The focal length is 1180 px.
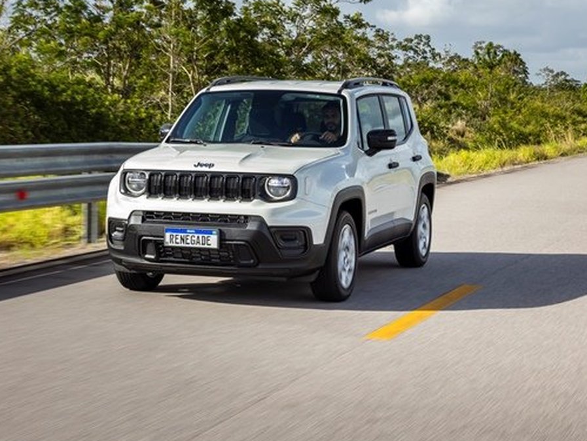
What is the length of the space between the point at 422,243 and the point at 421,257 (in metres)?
0.16

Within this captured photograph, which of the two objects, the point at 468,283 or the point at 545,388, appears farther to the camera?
the point at 468,283

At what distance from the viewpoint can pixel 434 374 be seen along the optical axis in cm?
644

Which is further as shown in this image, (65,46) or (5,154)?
(65,46)

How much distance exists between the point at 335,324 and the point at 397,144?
3021mm

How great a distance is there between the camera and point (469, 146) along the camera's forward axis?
39.1 meters

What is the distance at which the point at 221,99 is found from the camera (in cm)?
995

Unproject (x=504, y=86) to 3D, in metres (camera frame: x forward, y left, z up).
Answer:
(50.65, -9.04, 5.74)

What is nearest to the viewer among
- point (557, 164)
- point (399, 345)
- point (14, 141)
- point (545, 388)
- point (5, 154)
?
point (545, 388)

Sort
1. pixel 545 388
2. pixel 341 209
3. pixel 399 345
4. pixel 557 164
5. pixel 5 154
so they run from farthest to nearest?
pixel 557 164 > pixel 5 154 > pixel 341 209 > pixel 399 345 > pixel 545 388

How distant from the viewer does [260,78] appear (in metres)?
10.2

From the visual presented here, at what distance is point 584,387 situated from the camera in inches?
244

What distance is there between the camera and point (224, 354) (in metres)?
6.84

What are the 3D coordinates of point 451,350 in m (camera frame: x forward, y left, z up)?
(7.10, -0.95, -0.78)

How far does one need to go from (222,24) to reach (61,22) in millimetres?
3952

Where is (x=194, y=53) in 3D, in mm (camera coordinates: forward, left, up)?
(28497, 2403, 4032)

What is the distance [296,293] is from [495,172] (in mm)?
17772

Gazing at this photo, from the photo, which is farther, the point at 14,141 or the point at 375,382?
the point at 14,141

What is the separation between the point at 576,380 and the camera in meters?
6.35

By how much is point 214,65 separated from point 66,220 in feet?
54.0

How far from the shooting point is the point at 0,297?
348 inches

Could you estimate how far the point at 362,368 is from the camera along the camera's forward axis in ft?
21.5

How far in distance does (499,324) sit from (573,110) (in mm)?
64480
